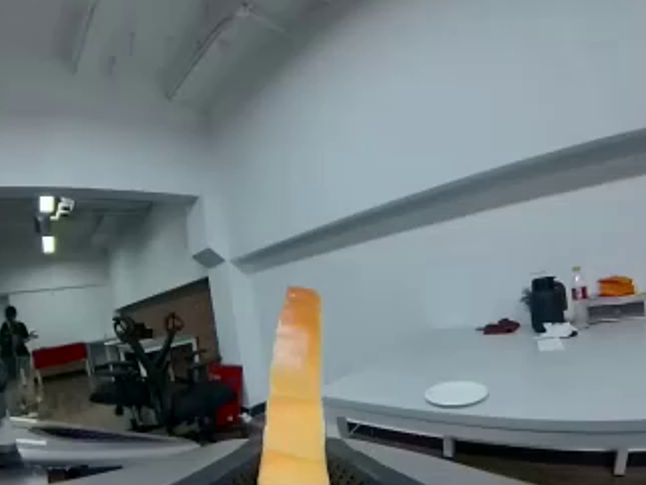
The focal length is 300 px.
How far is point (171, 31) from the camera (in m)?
1.836
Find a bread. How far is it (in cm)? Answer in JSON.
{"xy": [293, 407], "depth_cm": 10.9}
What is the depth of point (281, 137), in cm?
201.4
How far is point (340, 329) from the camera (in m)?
1.986
